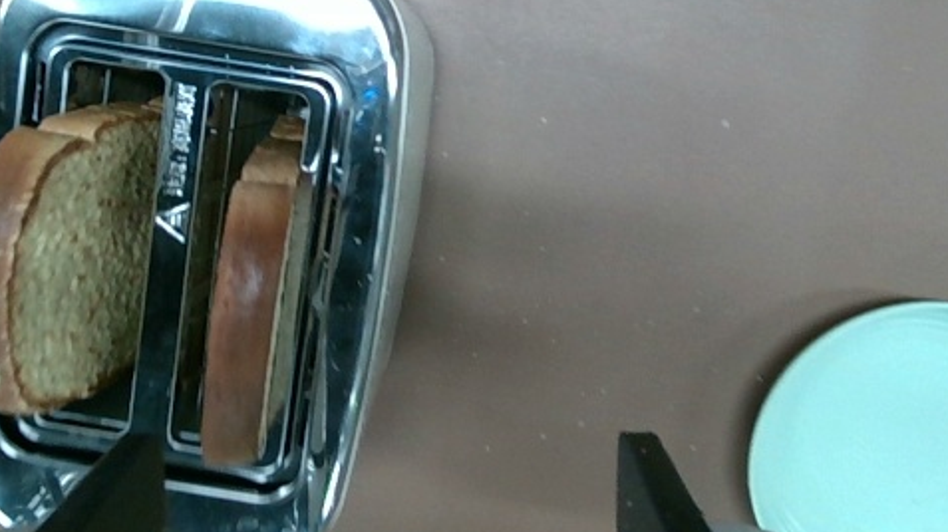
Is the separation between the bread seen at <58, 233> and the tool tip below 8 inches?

Yes.

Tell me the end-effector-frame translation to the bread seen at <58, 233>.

4.6 inches to the left, 1.1 inches up, 3.7 inches forward.

